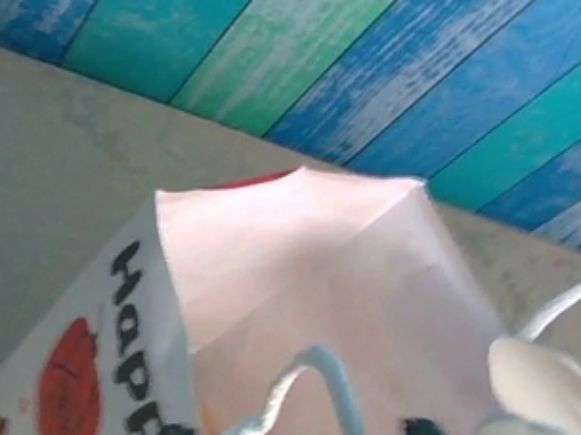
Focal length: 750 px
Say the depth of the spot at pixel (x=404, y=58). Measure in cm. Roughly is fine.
61 centimetres, roughly.

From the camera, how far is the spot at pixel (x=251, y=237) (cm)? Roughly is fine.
25 centimetres.

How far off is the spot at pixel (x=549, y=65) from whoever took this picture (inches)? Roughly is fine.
About 25 inches from the camera.

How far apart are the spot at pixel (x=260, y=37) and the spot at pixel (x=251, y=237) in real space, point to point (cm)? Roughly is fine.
approx 36 centimetres

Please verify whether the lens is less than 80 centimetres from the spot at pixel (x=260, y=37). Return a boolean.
true

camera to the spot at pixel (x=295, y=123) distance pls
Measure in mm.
Looks like 660 millimetres.

